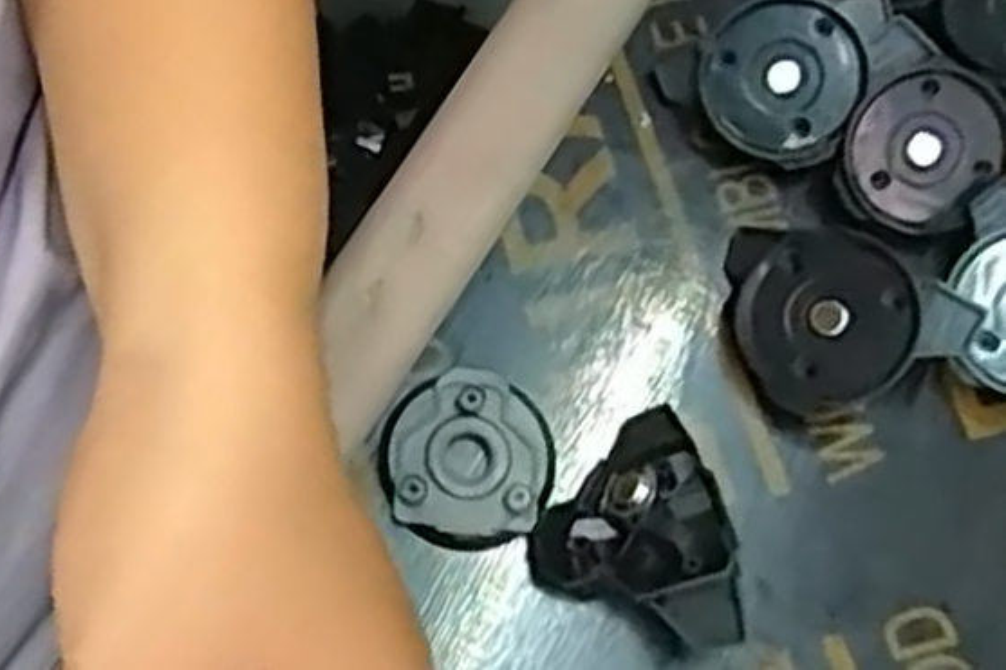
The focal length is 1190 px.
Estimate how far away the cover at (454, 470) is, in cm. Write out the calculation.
Endpoints: (462, 366), (462, 550)
True size: about 4.5 cm
Size in the image = 550 - 366 = 184 px
Distance = focal length * true size / size in the image = 1190 * 4.5 / 184 = 29.1 cm
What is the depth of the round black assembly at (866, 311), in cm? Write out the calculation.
Endpoints: (733, 337), (1005, 339)
True size: about 6.8 cm
Size in the image = sqrt((1005 - 733)^2 + (339 - 337)^2) = 272 px
Distance = focal length * true size / size in the image = 1190 * 6.8 / 272 = 29.8 cm
